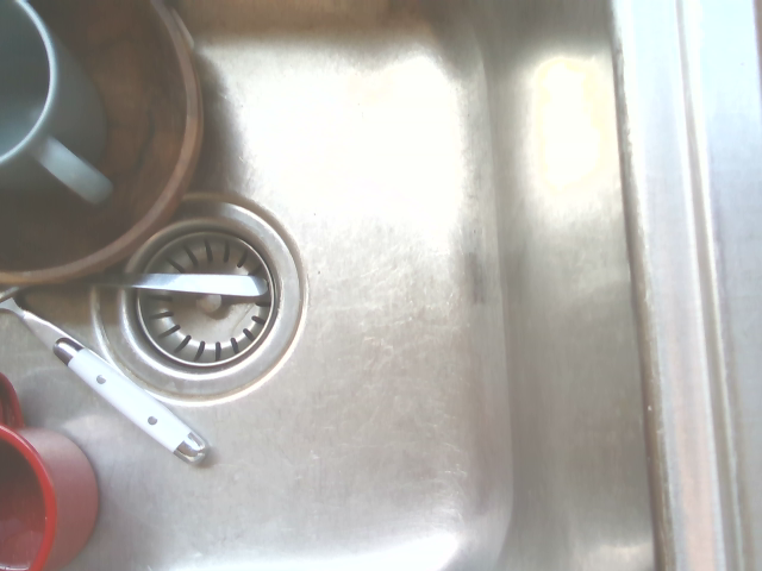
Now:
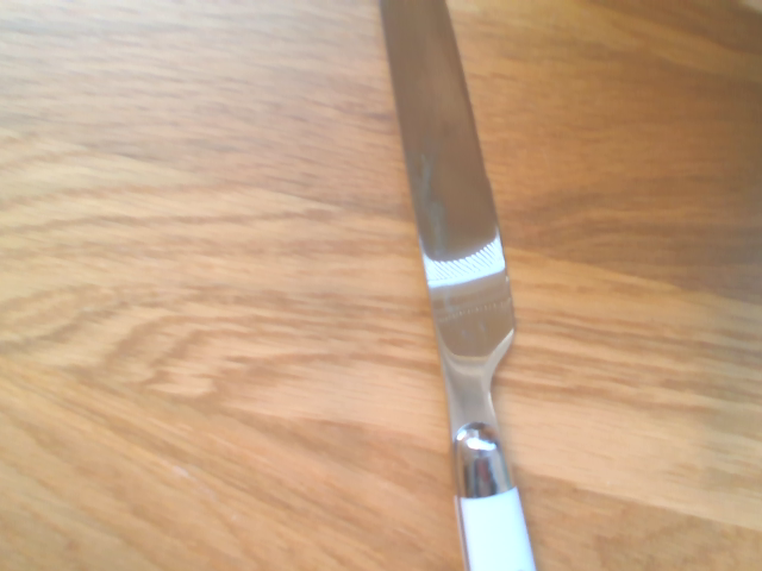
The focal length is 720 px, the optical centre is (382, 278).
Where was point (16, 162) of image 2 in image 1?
out of view
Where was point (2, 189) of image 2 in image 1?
out of view
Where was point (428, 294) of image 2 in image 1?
out of view
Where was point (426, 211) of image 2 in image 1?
out of view
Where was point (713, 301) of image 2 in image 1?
out of view
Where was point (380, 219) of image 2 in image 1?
out of view
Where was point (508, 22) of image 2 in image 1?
out of view
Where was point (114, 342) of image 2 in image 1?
out of view
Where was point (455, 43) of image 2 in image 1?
out of view
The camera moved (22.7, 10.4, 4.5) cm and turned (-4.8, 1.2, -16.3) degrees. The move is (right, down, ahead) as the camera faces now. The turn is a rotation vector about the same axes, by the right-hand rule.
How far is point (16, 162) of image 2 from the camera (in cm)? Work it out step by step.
In image 1: out of view, so can't triangulate
Depth by eye: about 16.5 cm
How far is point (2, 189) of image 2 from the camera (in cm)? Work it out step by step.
In image 1: out of view, so can't triangulate
Depth by eye: about 16.5 cm
